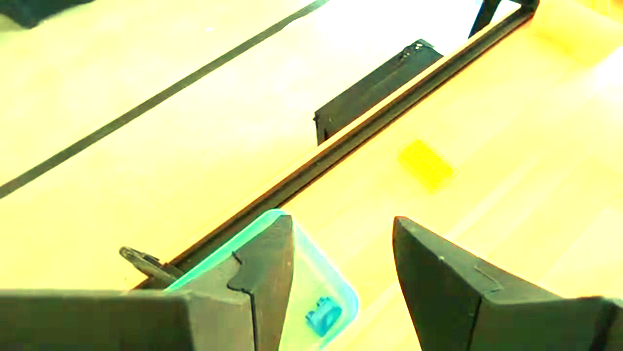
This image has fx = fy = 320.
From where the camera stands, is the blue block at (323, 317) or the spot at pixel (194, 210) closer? the blue block at (323, 317)
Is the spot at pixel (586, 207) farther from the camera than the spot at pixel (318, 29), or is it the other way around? the spot at pixel (318, 29)
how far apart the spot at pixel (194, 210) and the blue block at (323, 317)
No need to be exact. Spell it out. one hundred nine centimetres
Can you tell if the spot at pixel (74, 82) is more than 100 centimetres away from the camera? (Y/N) Y
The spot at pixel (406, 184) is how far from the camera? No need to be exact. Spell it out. thirty-nine centimetres
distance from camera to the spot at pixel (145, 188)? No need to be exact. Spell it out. one hundred thirty-one centimetres
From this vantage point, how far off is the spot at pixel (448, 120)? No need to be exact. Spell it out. forty-three centimetres
